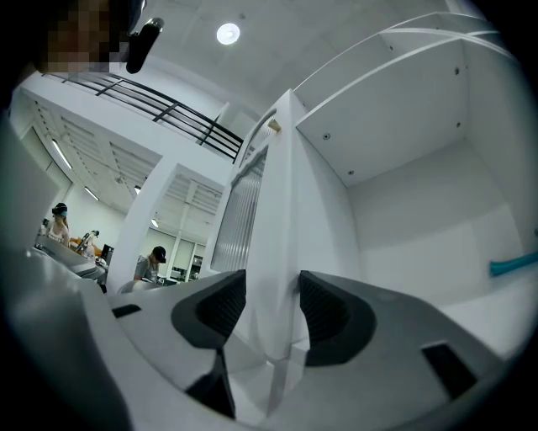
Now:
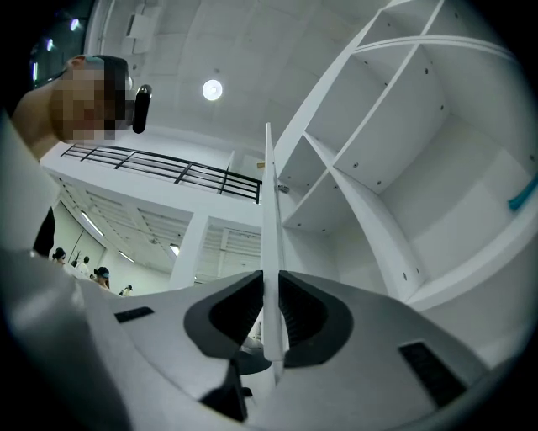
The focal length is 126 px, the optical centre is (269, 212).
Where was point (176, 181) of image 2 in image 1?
[155, 119]
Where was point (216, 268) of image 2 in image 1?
[179, 220]
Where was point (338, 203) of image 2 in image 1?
hidden
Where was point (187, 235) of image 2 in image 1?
[150, 177]
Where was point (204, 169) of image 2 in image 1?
[190, 113]
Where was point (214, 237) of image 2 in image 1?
[180, 188]
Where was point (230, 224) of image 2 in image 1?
[199, 177]
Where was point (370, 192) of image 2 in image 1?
[337, 180]
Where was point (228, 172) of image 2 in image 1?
[214, 124]
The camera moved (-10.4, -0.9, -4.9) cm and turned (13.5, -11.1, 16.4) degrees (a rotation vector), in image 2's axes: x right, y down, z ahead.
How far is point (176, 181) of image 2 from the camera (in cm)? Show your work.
Match in image 1: (155, 119)
Lens distortion: too large to triangulate
Estimated depth ≈ 214.5 cm
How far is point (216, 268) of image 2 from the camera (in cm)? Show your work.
Match in image 1: (179, 220)
Lens distortion: too large to triangulate
Estimated depth ≈ 406.7 cm
